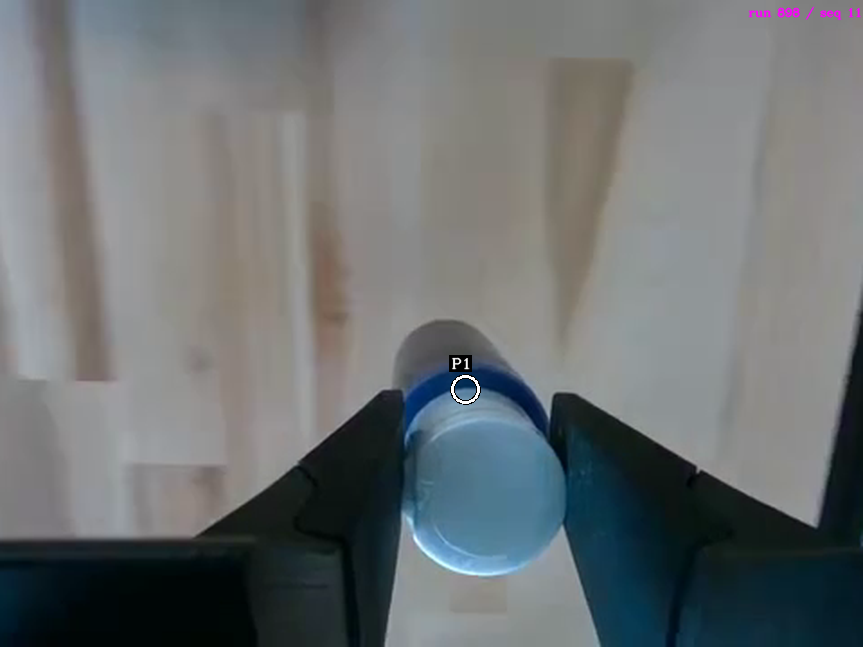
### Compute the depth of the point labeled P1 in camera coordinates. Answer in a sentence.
I'd estimate 10.9 cm.

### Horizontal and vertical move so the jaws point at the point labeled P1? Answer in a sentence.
Go 0.3 cm to the left and 0.8 cm up.

